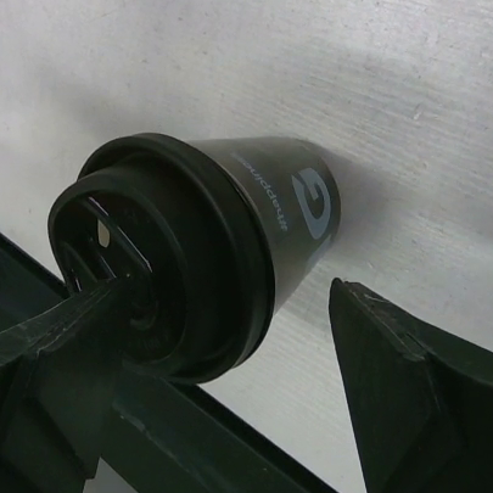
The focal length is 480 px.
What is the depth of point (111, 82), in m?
0.293
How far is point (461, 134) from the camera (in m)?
0.191
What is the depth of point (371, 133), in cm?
21.1
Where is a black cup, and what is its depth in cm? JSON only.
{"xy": [216, 227], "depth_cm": 14.0}
